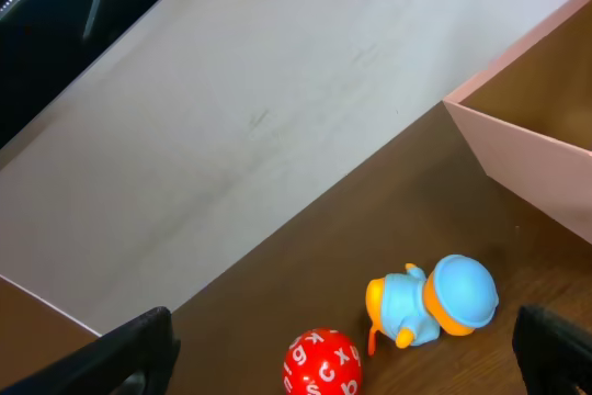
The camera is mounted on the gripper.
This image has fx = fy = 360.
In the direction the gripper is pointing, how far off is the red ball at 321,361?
approx. 4.5 in

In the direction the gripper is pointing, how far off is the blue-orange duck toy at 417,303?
approx. 5.6 in

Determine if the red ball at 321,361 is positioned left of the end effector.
yes

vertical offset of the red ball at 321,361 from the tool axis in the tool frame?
down 6.1 in

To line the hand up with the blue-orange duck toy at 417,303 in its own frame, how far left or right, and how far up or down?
right 2.1 in, down 4.8 in

